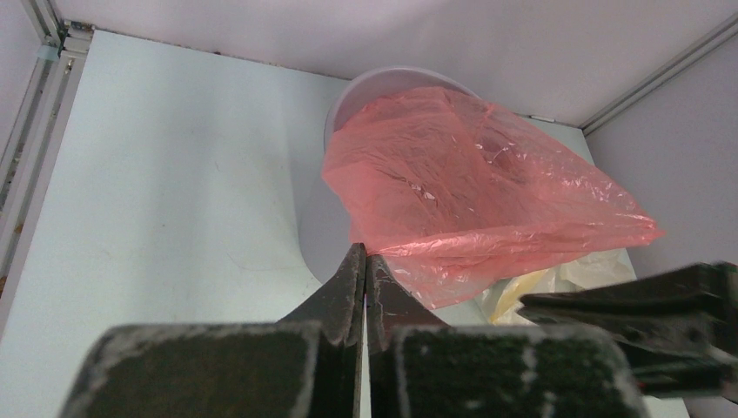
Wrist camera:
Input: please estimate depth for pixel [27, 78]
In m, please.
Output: Around 0.561 m.
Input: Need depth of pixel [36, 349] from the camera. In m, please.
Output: Around 0.423 m.
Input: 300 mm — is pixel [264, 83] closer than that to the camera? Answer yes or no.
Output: No.
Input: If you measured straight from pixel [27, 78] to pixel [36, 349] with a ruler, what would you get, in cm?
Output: Around 40.7 cm.
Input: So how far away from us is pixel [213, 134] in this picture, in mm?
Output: Around 610 mm.
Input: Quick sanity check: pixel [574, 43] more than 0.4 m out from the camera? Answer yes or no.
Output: Yes.
